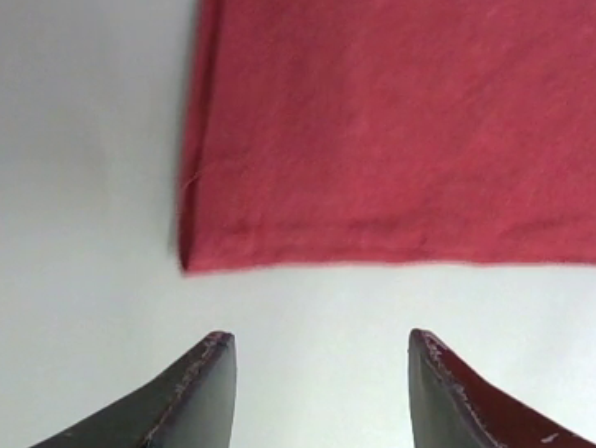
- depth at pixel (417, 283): 22.2cm
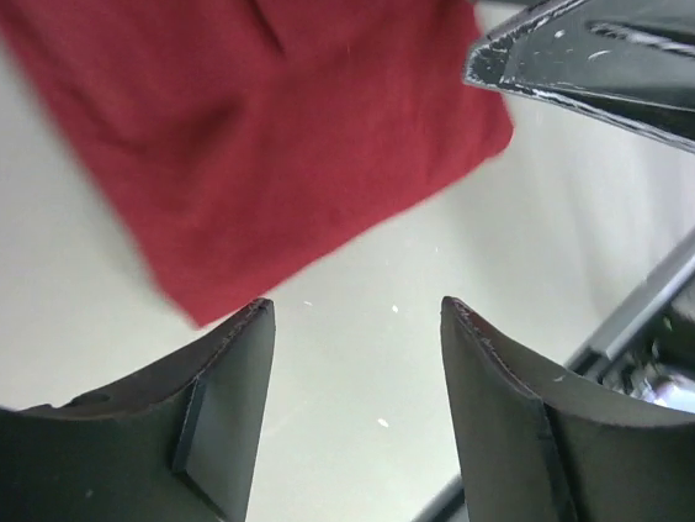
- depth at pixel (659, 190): 44.8cm
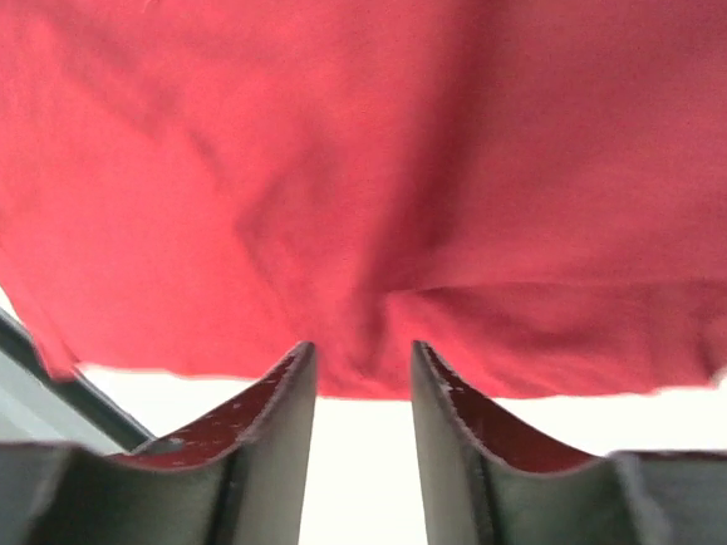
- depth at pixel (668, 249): 16.2cm
